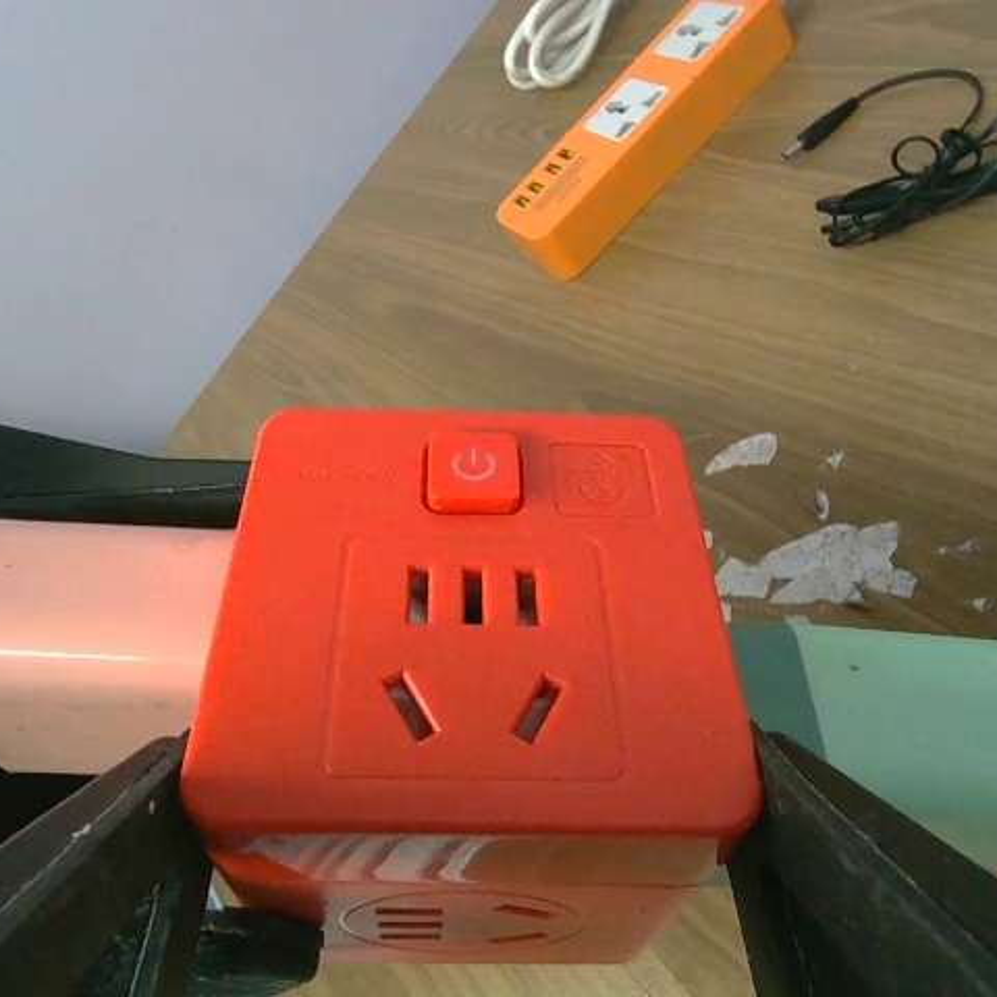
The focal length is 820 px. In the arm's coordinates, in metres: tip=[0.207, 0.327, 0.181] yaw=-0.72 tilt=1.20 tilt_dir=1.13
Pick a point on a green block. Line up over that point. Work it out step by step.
Green block: at (902, 738)
Going straight down, the gripper lands at: (472, 781)
Offset right in the image ≈ 0.043 m
Offset up in the image ≈ 0.006 m
Image right, in the arm's axes = (cos(yaw), sin(yaw)) = (cos(-0.72), sin(-0.72)) = (0.752, -0.659)
Image up, in the arm's axes = (-sin(yaw), cos(yaw)) = (0.659, 0.752)
Move = offset right × image right + offset up × image up = 0.043 × (0.752, -0.659) + 0.006 × (0.659, 0.752) = (0.036, -0.024) m
Target = tip + move = (0.207, 0.327) + (0.036, -0.024) = (0.243, 0.303) m
Distance to move = √(0.036² + (-0.024)²) = 0.043 m
Lined up before moving (within 0.02 m)? 0.043 ≥ 0.02, so no
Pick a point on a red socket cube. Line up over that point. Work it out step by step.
Red socket cube: at (470, 622)
Going straight down, the gripper lands at: (472, 781)
Offset right in the image ≈ 0.007 m
Offset up in the image ≈ 0.014 m
Image right, in the arm's axes = (cos(yaw), sin(yaw)) = (cos(-0.72), sin(-0.72)) = (0.752, -0.659)
Image up, in the arm's axes = (-sin(yaw), cos(yaw)) = (0.659, 0.752)
Move = offset right × image right + offset up × image up = 0.007 × (0.752, -0.659) + 0.014 × (0.659, 0.752) = (0.014, 0.006) m
Target = tip + move = (0.207, 0.327) + (0.014, 0.006) = (0.221, 0.333) m
Distance to move = √(0.014² + 0.006²) = 0.015 m
Lined up before moving (within 0.02 m)? 0.015 < 0.02, so yes
